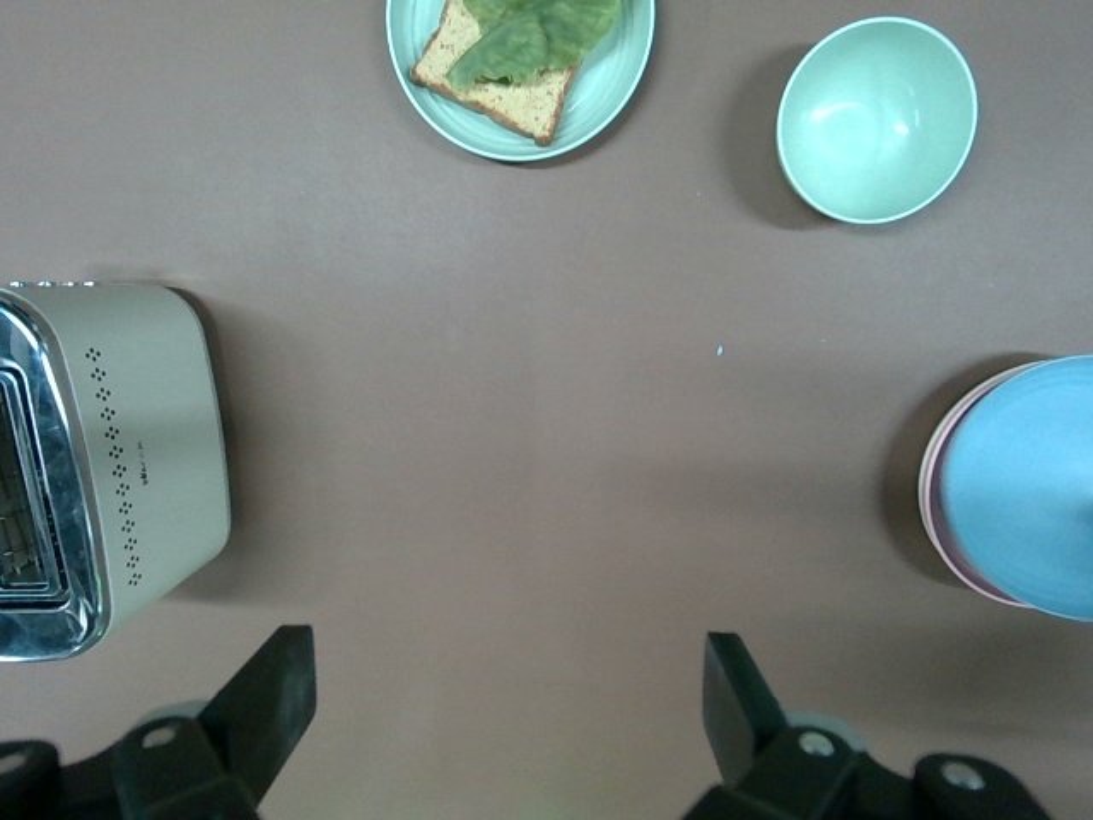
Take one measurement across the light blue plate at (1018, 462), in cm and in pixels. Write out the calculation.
Real span ≈ 17.6 cm
Edges: (1017, 374), (1017, 598)
Apparent span = 598 − 374 = 224 px
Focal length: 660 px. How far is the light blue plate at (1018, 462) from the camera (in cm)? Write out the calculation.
Depth = focal length × real span / apparent span = 660 × 17.6 / 224 = 51.9 cm
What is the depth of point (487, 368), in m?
0.561
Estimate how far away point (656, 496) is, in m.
0.574
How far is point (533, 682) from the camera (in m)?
0.617
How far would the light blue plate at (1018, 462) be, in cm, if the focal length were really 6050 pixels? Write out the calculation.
Depth = focal length × real span / apparent span = 6050 × 17.6 / 224 = 475.4 cm
